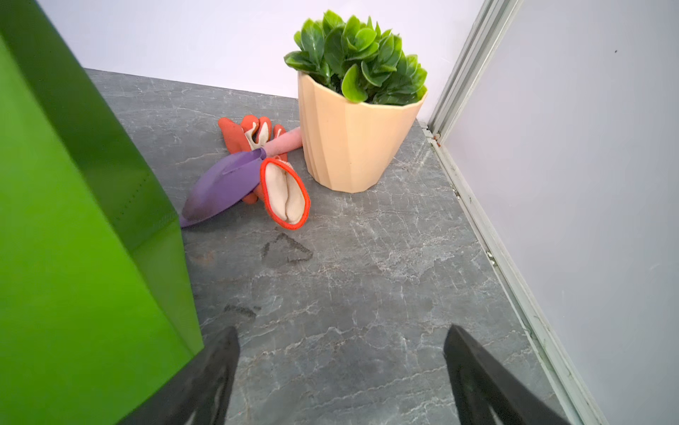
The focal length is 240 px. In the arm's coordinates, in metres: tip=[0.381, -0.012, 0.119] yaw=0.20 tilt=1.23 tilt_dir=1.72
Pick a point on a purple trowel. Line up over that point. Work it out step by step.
Purple trowel: pixel (230, 180)
Spot straight below the gripper: (318, 392)
Error right in the image ≈ -0.110 m
Error up in the image ≈ 0.161 m
Image right, in the arm's axes = (cos(yaw), sin(yaw)) = (cos(0.20), sin(0.20)) = (0.980, 0.199)
Image up, in the arm's axes = (-sin(yaw), cos(yaw)) = (-0.199, 0.980)
Move = error right × image right + error up × image up = -0.110 × (0.980, 0.199) + 0.161 × (-0.199, 0.980) = (-0.140, 0.136) m
New position = tip + move = (0.381, -0.012) + (-0.140, 0.136) = (0.241, 0.124) m
Length of the move = √((-0.140)² + 0.136²) = 0.195 m
Lined up before moving (within 0.02 m)? 0.195 ≥ 0.02, so no
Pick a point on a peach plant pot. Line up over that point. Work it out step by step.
Peach plant pot: pixel (352, 135)
Spot straight below the gripper: (318, 392)
Error right in the image ≈ 0.010 m
Error up in the image ≈ 0.174 m
Image right, in the arm's axes = (cos(yaw), sin(yaw)) = (cos(0.20), sin(0.20)) = (0.980, 0.199)
Image up, in the arm's axes = (-sin(yaw), cos(yaw)) = (-0.199, 0.980)
Move = error right × image right + error up × image up = 0.010 × (0.980, 0.199) + 0.174 × (-0.199, 0.980) = (-0.025, 0.173) m
New position = tip + move = (0.381, -0.012) + (-0.025, 0.173) = (0.356, 0.161) m
Length of the move = √((-0.025)² + 0.173²) = 0.175 m
Lined up before moving (within 0.02 m)? 0.175 ≥ 0.02, so no
